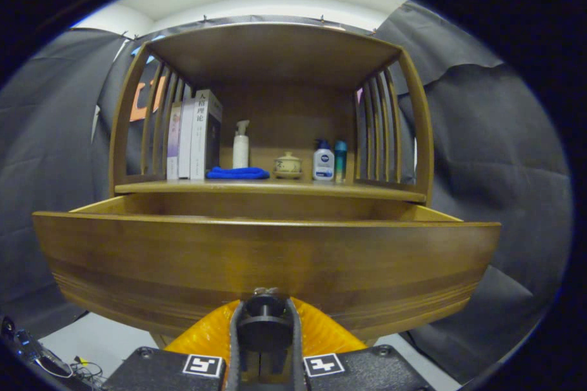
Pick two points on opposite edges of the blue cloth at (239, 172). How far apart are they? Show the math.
True size ≈ 14.5 cm
Edge pixels: (208, 172), (268, 173)
Size in the image = √((268 − 208)² + (173 − 172)²) = 60 px
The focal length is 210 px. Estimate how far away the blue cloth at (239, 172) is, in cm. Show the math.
Depth = focal length × true size ÷ size in the image = 210 × 14.5 ÷ 60 = 50.8 cm
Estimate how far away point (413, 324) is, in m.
0.151
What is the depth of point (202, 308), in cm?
14.4
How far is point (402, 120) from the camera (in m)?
0.768
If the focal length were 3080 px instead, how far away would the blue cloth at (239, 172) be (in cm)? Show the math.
Depth = focal length × true size ÷ size in the image = 3080 × 14.5 ÷ 60 = 744.3 cm
